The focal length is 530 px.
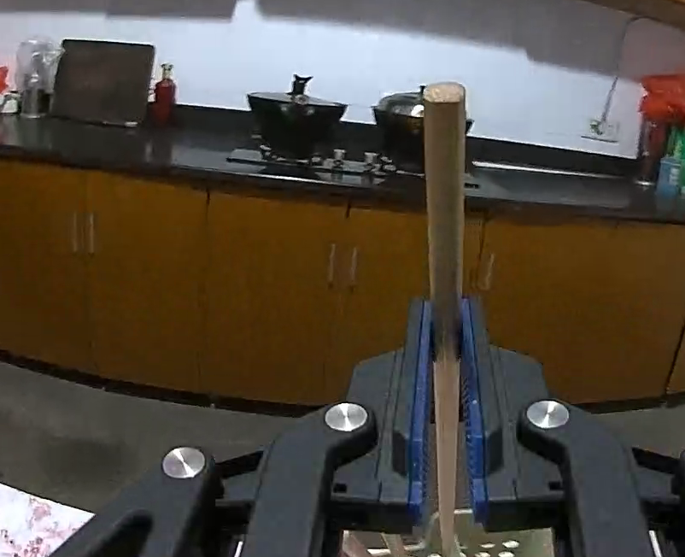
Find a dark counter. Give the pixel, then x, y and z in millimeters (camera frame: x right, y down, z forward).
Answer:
(191, 154), at (-452, -345, 1481)

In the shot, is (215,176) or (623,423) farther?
(623,423)

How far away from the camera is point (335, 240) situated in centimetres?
142.7

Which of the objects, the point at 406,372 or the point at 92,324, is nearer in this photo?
the point at 406,372

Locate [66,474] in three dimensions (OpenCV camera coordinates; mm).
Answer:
(-770, 560, 1236)

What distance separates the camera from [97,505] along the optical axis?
45.88 inches

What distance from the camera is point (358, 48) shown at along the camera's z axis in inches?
69.76

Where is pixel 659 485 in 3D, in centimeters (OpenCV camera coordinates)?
(4.7, 3.6, 6.9)

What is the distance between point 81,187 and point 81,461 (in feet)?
2.50

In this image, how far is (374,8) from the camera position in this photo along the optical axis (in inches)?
67.77

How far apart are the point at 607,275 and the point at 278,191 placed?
101.2 centimetres

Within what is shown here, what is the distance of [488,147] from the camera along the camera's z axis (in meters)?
1.89

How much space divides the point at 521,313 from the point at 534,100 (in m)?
0.87

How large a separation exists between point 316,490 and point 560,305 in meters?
1.59

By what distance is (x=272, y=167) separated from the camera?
142.8cm

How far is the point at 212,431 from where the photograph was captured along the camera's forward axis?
153.3cm

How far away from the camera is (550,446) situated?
0.08 metres

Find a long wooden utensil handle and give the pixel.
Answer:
(445, 178)

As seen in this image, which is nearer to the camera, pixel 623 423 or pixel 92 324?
pixel 92 324
